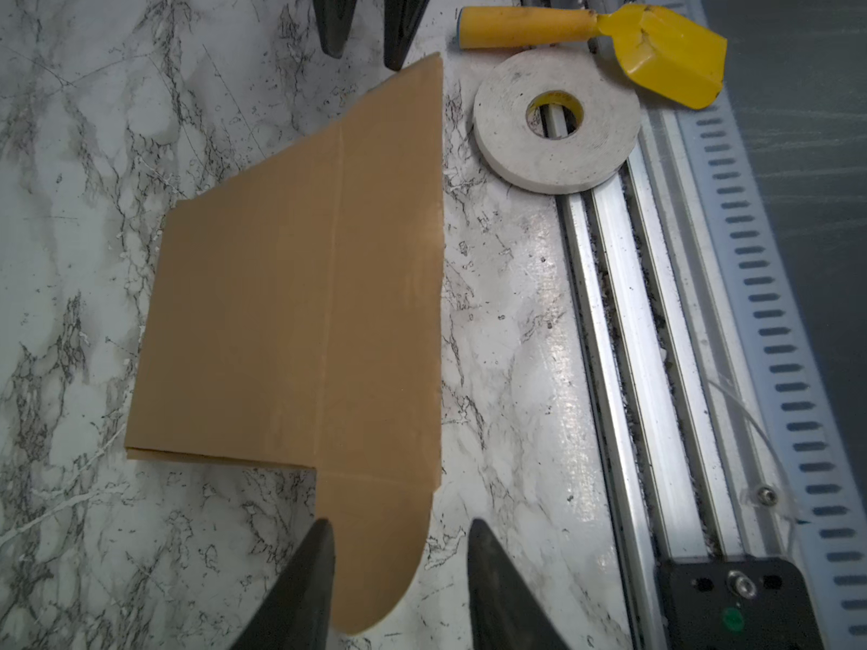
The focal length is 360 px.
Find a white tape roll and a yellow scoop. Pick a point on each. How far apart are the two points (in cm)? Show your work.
White tape roll: at (574, 163), depth ≈ 26.2 cm
Yellow scoop: at (671, 52), depth ≈ 26.0 cm
Difference across the image ≈ 10.0 cm
Depth difference = 26.2 − 26.0 = 0.2 cm
Straight-line distance = √(difference across the image² + depth difference²) = √(10.0² + 0.2²) = 10.0 cm
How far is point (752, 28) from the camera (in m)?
0.283
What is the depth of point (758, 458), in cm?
21.6
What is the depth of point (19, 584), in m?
0.248
